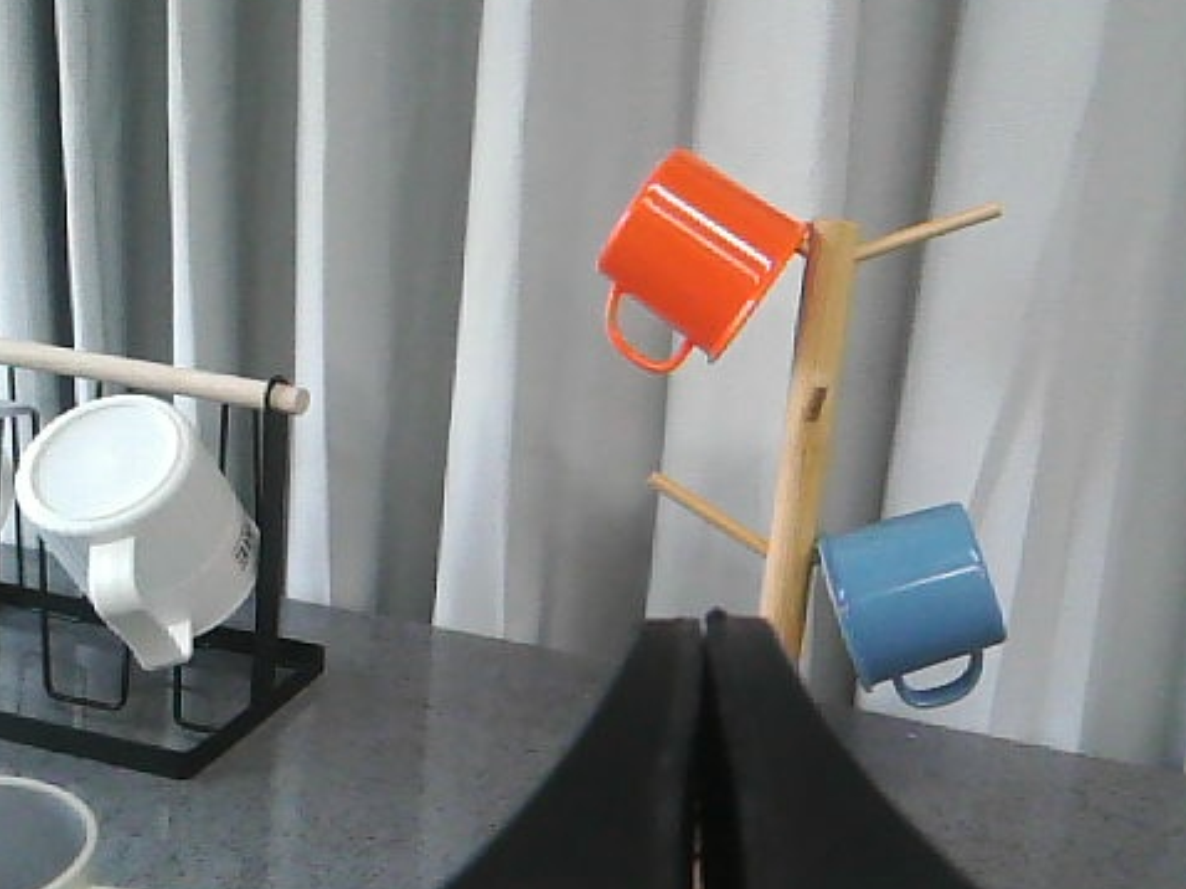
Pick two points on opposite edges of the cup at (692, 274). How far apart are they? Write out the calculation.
True size ≈ 6.7 cm
Edge pixels: (619, 224), (750, 314)
Size in the image = sqrt((750 - 619)^2 + (314 - 224)^2) = 159 px
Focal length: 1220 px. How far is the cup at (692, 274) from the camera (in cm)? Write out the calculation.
Distance = focal length * true size / size in the image = 1220 * 6.7 / 159 = 51.4 cm
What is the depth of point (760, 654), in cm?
10.3
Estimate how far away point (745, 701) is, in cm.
9.4
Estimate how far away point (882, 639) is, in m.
0.53
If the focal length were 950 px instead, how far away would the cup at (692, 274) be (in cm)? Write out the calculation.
Distance = focal length * true size / size in the image = 950 * 6.7 / 159 = 40.0 cm
